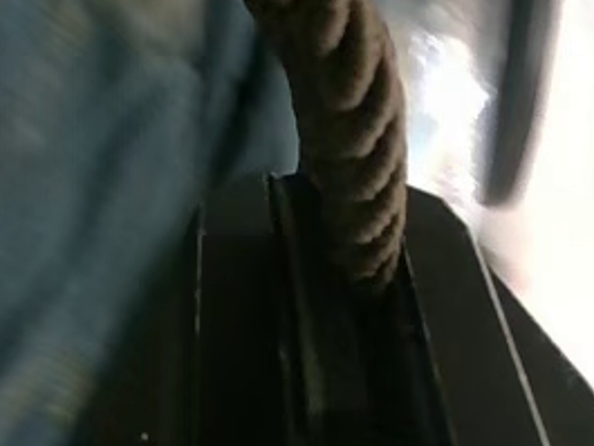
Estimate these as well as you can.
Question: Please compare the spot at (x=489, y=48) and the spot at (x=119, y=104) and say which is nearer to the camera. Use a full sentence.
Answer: Weighing the spot at (x=489, y=48) against the spot at (x=119, y=104) for camera distance, the nearer is the spot at (x=119, y=104).

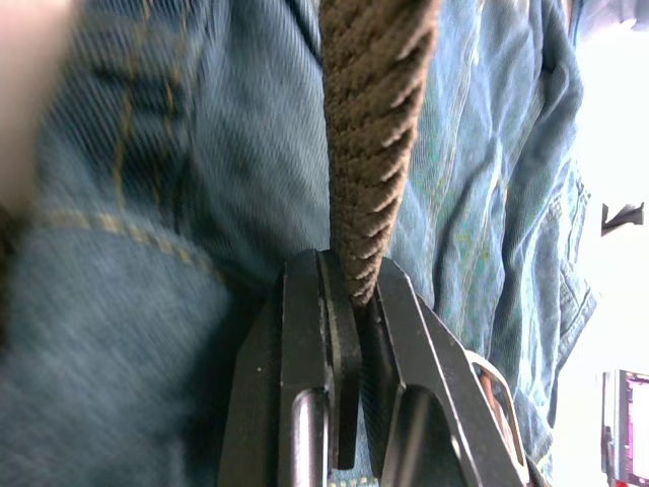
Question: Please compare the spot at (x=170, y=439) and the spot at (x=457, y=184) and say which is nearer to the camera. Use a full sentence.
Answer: Weighing the spot at (x=170, y=439) against the spot at (x=457, y=184) for camera distance, the nearer is the spot at (x=170, y=439).

